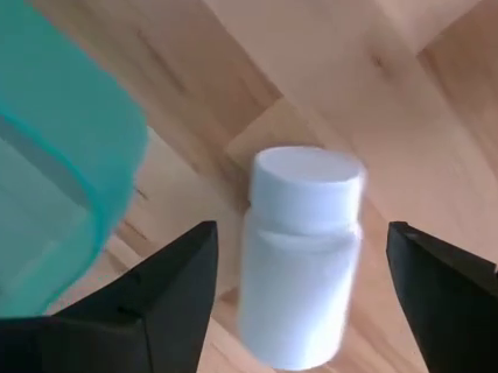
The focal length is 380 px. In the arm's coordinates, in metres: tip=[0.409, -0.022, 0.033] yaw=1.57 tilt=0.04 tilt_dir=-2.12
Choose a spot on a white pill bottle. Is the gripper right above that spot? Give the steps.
White pill bottle: at (300, 257)
Spot straight below the gripper: (309, 226)
Gap right in the picture ≈ -0.002 m
Gap up in the picture ≈ -0.009 m
Picture right, in the arm's axes = (cos(yaw), sin(yaw)) = (cos(1.57), sin(1.57)) = (0.001, 1.000)
Picture up, in the arm's axes = (-sin(yaw), cos(yaw)) = (-1.000, 0.001)
Move = gap right × picture right + gap up × picture up = -0.002 × (0.001, 1.000) + (-0.009) × (-1.000, 0.001) = (0.009, -0.002) m
New position = tip + move = (0.409, -0.022) + (0.009, -0.002) = (0.418, -0.024) m
Length of the move = √(0.009² + (-0.002)²) = 0.009 m
Lined up (within 0.02 m)? 0.009 < 0.02, so yes
